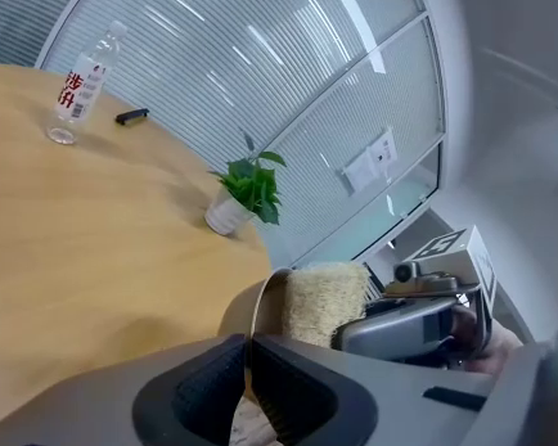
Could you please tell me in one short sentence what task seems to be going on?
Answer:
A curved, shiny object seems to be getting scrubbed with a rough, fibrous pad.
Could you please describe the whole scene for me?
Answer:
A gripper with black fingers holds a curved, shiny object at the edge of a light wood-coloured table, while a rough, pale fibrous pad is pressed against it beside a second hand-held device. A clear bottle with red lettering, a small black item and a green plant in a white pot stand on the table. Behind them are glass panels with horizontal blinds and some white paper attached.
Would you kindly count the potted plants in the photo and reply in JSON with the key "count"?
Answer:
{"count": 1}
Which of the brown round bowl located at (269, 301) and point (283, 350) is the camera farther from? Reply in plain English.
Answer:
It's the brown round bowl located at (269, 301).
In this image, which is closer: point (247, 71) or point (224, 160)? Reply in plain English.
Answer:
point (247, 71)
